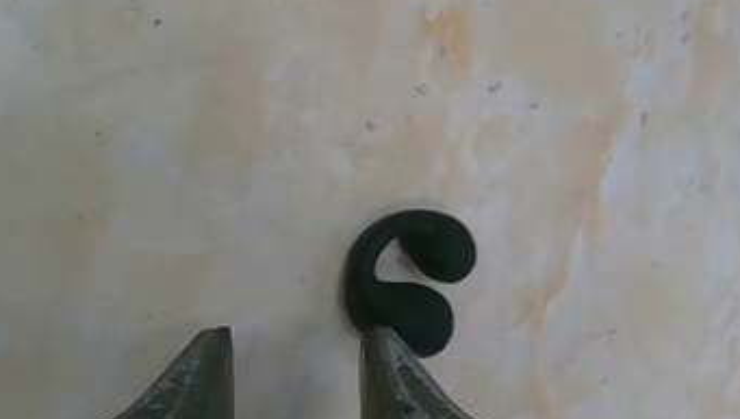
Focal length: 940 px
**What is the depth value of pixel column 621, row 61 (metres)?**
0.207

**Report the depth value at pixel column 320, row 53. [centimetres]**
15.9

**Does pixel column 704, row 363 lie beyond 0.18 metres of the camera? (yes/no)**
yes

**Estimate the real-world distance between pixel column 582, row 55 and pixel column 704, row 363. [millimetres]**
93

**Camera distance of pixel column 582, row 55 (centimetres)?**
19.9

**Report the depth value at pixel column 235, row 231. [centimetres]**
15.4

